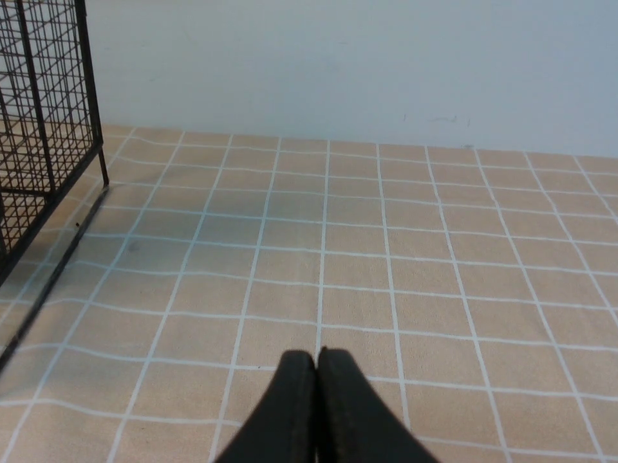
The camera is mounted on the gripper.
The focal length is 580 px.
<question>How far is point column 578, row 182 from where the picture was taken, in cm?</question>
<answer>54.9</answer>
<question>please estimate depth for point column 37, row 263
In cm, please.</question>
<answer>39.6</answer>
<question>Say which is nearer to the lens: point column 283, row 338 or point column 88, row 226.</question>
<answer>point column 283, row 338</answer>
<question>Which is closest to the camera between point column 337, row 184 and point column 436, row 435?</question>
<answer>point column 436, row 435</answer>
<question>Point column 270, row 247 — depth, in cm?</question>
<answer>43.4</answer>
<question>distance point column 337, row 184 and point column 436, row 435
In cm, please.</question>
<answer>26.8</answer>
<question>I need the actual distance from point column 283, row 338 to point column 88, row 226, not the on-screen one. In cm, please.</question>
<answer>19.0</answer>
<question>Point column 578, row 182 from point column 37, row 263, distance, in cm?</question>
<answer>46.6</answer>
